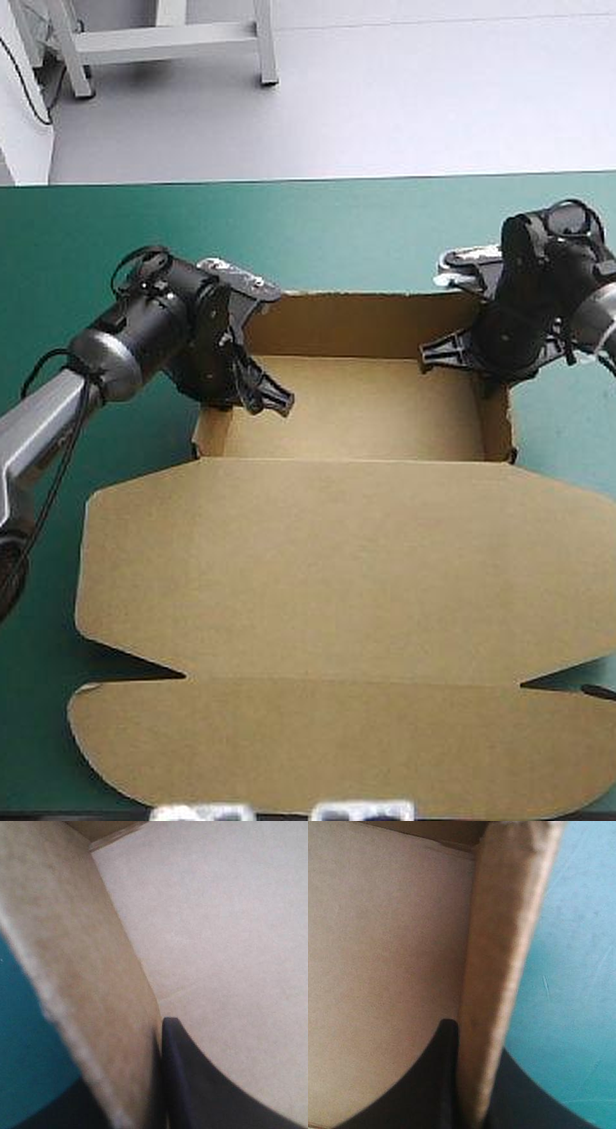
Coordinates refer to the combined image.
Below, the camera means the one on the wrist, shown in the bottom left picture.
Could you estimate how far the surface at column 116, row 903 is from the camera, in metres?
It's about 0.158 m away.
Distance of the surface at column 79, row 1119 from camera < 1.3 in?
No
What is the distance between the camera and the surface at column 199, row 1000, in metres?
Somewhere near 0.164 m.
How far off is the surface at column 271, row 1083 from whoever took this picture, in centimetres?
Approximately 16.9 cm.
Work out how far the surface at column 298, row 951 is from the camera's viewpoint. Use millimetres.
156 mm.
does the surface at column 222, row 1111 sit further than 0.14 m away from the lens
No
